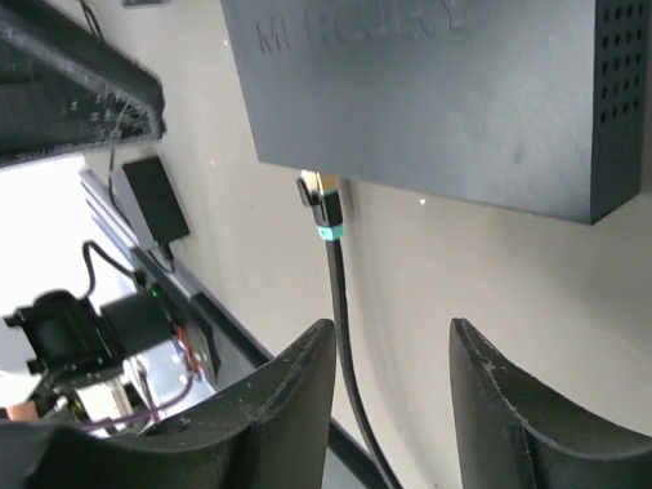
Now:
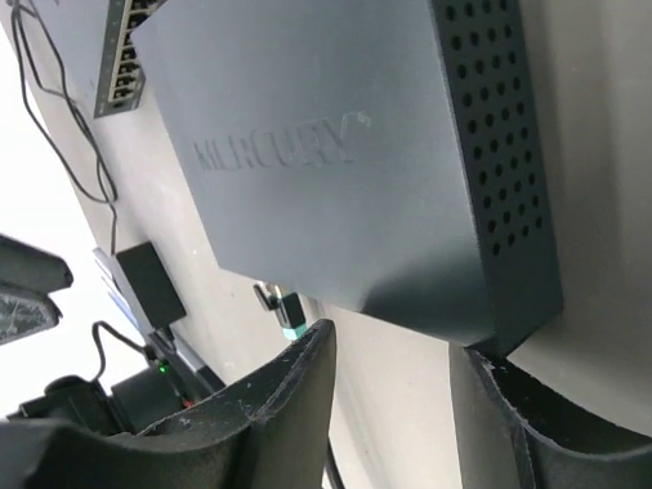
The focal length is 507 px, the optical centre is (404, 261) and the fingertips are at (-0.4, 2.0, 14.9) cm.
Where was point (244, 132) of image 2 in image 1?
[325, 4]
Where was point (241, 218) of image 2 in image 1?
[302, 103]
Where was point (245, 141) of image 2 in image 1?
[325, 14]
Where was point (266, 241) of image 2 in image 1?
[329, 125]
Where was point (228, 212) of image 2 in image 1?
[286, 97]
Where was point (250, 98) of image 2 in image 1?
out of view
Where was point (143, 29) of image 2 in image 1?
out of view
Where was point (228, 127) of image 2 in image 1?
[305, 0]
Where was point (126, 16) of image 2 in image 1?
out of view
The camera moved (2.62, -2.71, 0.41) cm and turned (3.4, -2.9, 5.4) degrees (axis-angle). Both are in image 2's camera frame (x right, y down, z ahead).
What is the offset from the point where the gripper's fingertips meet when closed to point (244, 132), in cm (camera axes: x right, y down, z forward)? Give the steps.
In image 1: (325, 4)
Lens distortion: small
Without the rotation = (325, 4) rotated by (-3.4, 2.9, -5.4) degrees = (331, 49)
Disparity in x = 331 - 244 = 87 px
Pixels from centre = 331 - 404 = -73 px
Depth = (focal length * move right - pixels from centre * move ahead) / disparity = (507 * 2.62 - (-73) * 0.41) / 87 = (1328.34 - (-29.93)) / 87 = 1358.27 / 87 = 15.6 cm
Right of the camera = (x - centre x) * depth / focal length = (244 - 404) * 15.6 / 507 = -4.9 cm
Down from the camera = (y - centre y) * depth / focal length = (132 - 261) * 15.6 / 507 = -4.0 cm
Offset = (right, down, depth) - fingertips = (-4.9, -4.0, 15.6) - (-0.4, 2.0, 14.9) = (-4.5, -6.0, 0.7) cm
If I closed now, would that point be between the fingertips? no
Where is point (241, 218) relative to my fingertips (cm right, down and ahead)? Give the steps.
In image 1: (302, 103)
Lens distortion: small
Without the rotation = (302, 103) rotated by (-3.4, 2.9, -5.4) degrees = (317, 145)
Disparity in x = 317 - 241 = 76 px
Pixels from centre = 317 - 404 = -87 px
Depth = (focal length * move right - pixels from centre * move ahead) / disparity = (507 * 2.62 - (-87) * 0.41) / 76 = (1328.34 - (-35.67)) / 76 = 1364.01 / 76 = 17.9 cm
Right of the camera = (x - centre x) * depth / focal length = (241 - 404) * 17.9 / 507 = -5.8 cm
Down from the camera = (y - centre y) * depth / focal length = (218 - 261) * 17.9 / 507 = -1.5 cm
Offset = (right, down, depth) - fingertips = (-5.8, -1.5, 17.9) - (-0.4, 2.0, 14.9) = (-5.4, -3.5, 3.0) cm
If I closed now, would that point be between the fingertips? no
